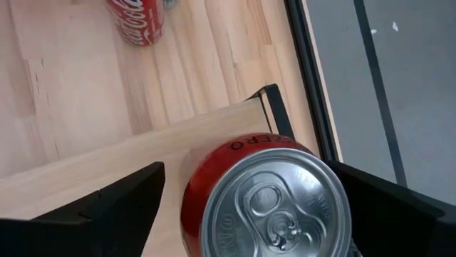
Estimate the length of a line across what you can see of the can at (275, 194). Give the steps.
Real span ≈ 6.1 cm
Opposite edges: (184, 194), (345, 194)
Apparent span = 345 − 184 = 161 px
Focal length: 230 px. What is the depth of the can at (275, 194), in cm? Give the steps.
Distance = focal length × real span ÷ apparent span = 230 × 6.1 ÷ 161 = 8.7 cm
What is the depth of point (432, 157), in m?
1.489
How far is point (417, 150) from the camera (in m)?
1.465
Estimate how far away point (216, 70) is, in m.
0.353
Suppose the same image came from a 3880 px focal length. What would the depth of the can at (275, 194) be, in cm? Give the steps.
Distance = focal length × real span ÷ apparent span = 3880 × 6.1 ÷ 161 = 147.0 cm
